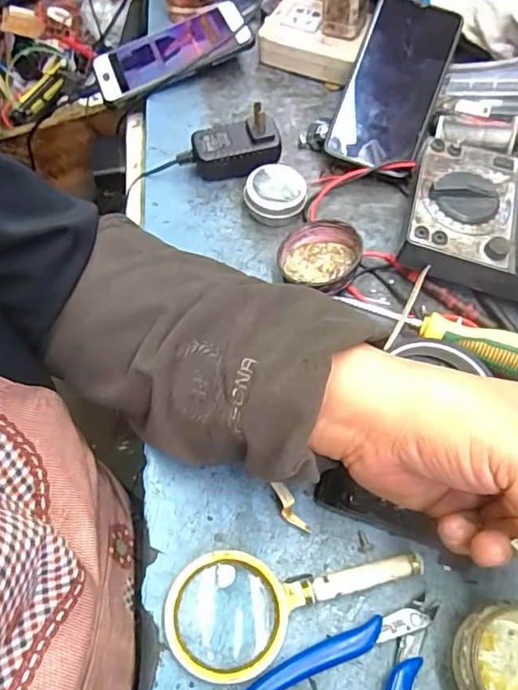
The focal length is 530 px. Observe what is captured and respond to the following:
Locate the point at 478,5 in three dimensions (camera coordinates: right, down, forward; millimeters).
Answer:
(199, -306, 524)

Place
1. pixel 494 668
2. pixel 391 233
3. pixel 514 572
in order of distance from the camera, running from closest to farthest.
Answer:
pixel 494 668 → pixel 514 572 → pixel 391 233

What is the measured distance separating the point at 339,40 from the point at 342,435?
1.368 ft

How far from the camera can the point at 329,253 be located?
42.9 cm

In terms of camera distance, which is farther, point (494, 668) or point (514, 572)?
point (514, 572)

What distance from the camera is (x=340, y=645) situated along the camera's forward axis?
0.924 ft

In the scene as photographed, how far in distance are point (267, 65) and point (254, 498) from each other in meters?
0.44

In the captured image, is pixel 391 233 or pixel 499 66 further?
pixel 499 66

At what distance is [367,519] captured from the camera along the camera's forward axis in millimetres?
329

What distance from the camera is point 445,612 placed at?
0.30 meters

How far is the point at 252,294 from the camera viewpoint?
0.29m

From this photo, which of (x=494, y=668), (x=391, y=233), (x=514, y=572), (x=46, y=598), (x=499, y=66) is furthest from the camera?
(x=499, y=66)

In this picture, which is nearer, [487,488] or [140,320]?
[487,488]

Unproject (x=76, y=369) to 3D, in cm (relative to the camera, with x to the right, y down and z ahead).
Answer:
(-11.6, 1.7, 33.4)

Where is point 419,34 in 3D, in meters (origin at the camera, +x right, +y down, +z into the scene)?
(0.140, -0.268, 0.500)

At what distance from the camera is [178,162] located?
0.47 m

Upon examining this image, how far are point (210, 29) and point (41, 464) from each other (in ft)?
1.57

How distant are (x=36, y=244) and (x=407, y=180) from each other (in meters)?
0.32

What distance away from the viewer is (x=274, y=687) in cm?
27.3

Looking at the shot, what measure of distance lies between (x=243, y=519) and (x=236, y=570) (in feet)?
0.10

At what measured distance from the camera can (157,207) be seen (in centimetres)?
46.6

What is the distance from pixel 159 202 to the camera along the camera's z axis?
1.530 feet

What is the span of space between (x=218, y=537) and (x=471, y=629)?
14.9cm
